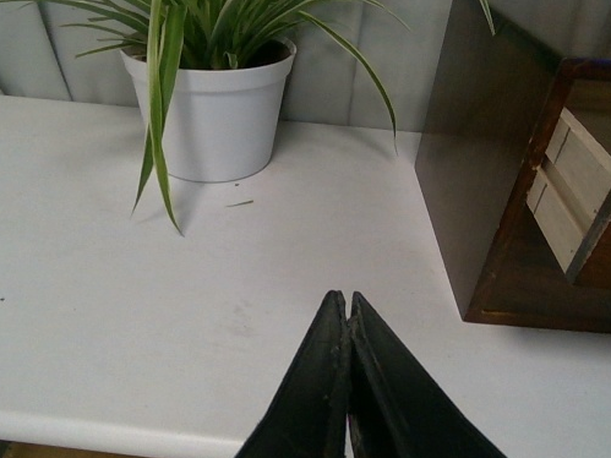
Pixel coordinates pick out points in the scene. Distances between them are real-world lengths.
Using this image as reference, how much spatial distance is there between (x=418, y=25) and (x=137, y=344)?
0.48m

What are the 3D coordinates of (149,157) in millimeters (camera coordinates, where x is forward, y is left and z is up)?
(412, 133, 61)

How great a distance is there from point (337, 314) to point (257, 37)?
1.536 ft

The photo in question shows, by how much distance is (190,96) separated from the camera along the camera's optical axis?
45.9 centimetres

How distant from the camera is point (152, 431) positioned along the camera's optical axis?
0.977ft

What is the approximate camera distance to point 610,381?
350 millimetres

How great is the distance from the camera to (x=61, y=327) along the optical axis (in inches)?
14.21

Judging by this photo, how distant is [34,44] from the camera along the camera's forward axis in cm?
64.8

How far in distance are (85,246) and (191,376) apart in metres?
0.18

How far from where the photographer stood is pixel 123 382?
1.064 ft

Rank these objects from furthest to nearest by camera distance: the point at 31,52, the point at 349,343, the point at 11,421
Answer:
the point at 31,52
the point at 11,421
the point at 349,343

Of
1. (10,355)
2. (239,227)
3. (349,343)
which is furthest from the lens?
(239,227)

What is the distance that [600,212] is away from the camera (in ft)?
0.78

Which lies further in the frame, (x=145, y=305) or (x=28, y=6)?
(x=28, y=6)

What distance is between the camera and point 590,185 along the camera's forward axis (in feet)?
0.81

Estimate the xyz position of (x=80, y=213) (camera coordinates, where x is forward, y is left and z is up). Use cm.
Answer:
(48.0, 22.5, 1.5)

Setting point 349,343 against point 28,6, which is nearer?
point 349,343

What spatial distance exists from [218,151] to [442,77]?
0.25m

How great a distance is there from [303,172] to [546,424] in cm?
35.8

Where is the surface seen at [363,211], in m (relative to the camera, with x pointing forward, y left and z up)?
(0.517, -0.060, 0.019)

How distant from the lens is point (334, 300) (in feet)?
0.30

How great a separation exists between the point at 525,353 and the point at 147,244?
0.33 metres

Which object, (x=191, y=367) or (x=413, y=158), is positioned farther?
(x=413, y=158)
